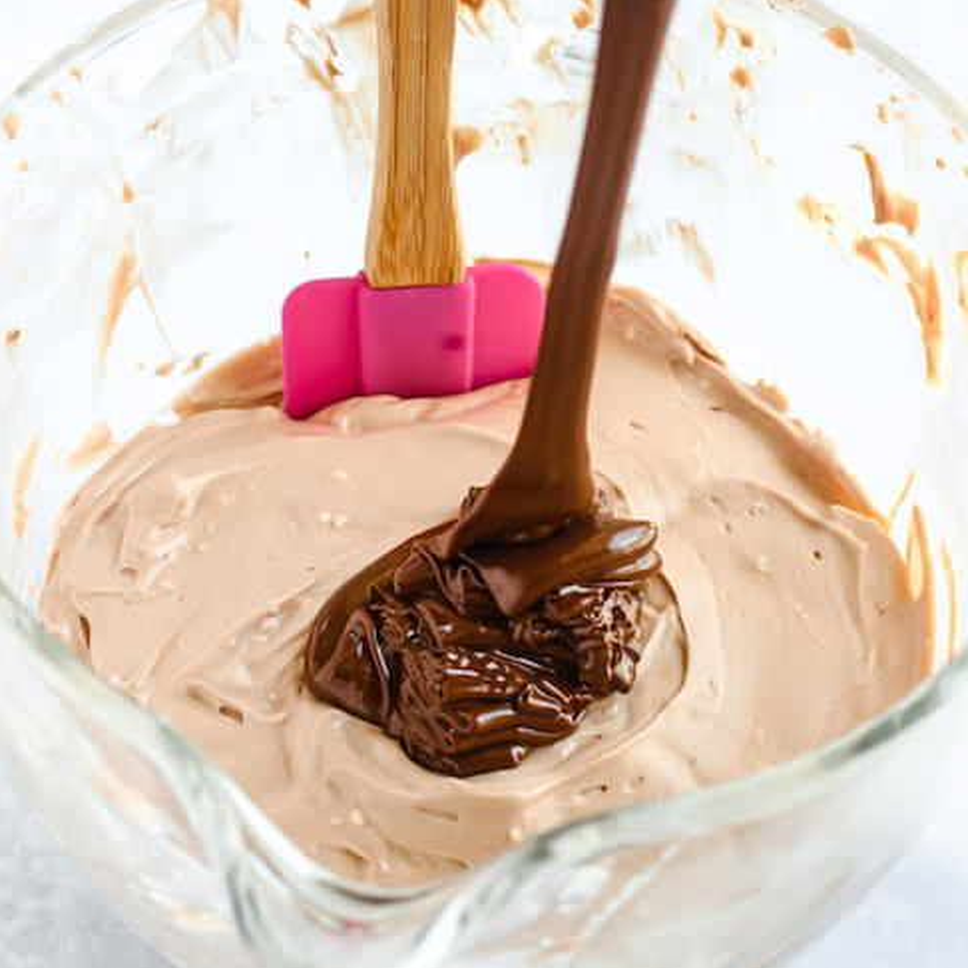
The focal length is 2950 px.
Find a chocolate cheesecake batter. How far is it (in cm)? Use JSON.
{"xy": [387, 469], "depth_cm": 68.4}
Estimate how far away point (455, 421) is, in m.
0.697
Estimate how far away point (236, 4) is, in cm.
68.5
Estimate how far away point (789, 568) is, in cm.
66.0
